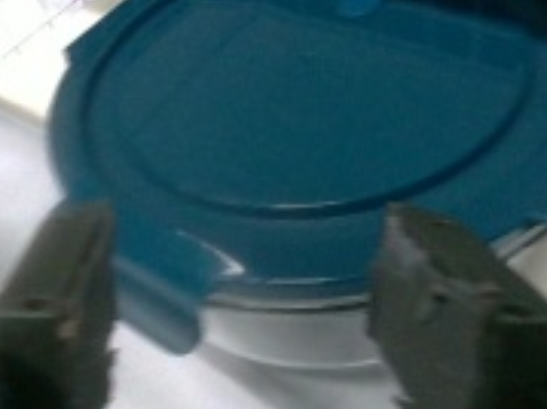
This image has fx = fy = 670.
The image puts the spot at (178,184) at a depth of 6.4 in.
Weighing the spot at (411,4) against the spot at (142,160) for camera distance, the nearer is the spot at (142,160).
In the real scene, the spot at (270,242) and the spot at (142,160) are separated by 1.7 in, point to point.
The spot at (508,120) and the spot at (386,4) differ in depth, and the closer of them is the spot at (508,120).
